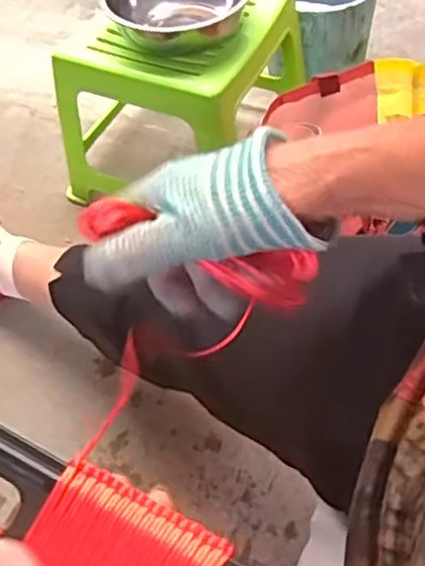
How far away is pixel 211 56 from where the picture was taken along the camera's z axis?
0.844 meters

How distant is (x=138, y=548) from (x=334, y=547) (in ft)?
0.675

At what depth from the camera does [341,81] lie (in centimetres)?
77.8

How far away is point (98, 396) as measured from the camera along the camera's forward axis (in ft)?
3.085

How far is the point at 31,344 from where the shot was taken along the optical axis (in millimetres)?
961

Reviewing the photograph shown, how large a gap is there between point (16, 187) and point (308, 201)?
890 mm

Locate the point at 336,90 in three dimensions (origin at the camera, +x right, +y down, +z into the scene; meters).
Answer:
(0.153, -0.240, 0.781)

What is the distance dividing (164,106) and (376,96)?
275 millimetres

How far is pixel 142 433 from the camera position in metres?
0.880

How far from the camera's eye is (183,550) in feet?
0.953

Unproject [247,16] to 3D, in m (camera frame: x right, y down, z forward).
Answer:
(0.050, -0.386, 0.896)

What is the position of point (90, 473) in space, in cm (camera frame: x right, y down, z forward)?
(-5.0, 7.6, 29.9)

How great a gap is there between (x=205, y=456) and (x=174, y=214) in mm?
569

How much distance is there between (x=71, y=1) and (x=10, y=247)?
30.59 inches

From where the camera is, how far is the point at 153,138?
3.738 feet

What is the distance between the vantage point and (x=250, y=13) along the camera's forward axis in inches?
35.17

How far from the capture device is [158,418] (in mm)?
889
